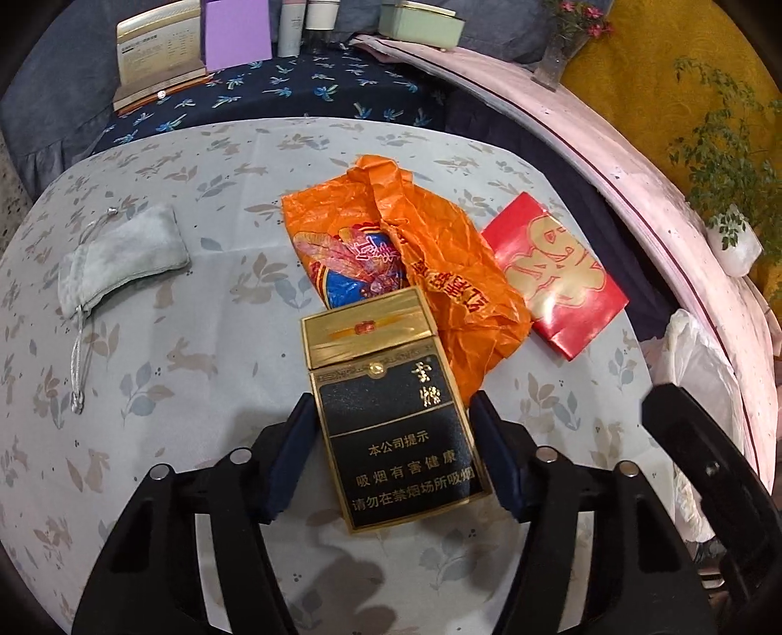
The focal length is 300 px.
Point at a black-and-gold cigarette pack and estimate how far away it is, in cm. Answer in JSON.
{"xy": [403, 457], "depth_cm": 9.5}
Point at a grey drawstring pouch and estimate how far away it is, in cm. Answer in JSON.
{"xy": [147, 245], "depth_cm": 12.3}
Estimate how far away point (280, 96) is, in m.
0.34
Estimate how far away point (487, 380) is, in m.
0.14
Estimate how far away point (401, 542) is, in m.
0.09
